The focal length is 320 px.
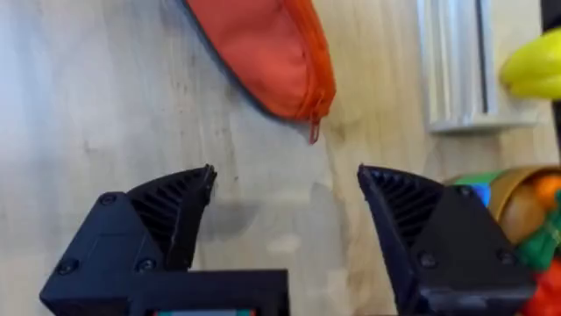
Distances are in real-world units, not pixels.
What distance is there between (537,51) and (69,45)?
0.41 m

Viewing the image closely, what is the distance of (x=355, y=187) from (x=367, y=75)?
0.12m

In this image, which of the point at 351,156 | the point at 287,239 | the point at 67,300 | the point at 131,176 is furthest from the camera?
the point at 351,156

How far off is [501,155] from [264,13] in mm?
339

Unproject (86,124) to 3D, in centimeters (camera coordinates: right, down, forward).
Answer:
(-16.8, -2.5, 27.1)

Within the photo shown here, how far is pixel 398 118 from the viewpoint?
35.5 cm

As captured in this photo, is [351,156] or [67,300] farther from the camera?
[351,156]

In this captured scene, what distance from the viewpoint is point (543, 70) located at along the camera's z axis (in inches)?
10.97

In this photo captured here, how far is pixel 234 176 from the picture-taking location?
11.74 inches

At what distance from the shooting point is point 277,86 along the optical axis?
256 millimetres

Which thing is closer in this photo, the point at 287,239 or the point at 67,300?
the point at 67,300

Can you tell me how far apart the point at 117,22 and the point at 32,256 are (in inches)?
8.15

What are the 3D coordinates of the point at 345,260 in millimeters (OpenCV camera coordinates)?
(63, 109, 328)

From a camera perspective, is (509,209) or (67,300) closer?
(67,300)

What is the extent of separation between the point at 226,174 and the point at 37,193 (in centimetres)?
15.2

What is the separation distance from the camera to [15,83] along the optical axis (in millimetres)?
261

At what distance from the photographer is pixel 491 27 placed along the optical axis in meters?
0.32

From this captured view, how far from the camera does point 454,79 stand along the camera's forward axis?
339 millimetres

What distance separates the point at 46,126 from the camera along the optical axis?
0.867ft

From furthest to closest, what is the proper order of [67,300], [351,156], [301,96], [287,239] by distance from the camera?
[351,156], [287,239], [301,96], [67,300]

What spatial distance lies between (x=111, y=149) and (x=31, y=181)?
0.06 m

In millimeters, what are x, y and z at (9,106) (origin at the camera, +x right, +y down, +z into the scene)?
(-223, -38, 259)

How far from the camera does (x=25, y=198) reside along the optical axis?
25.7cm
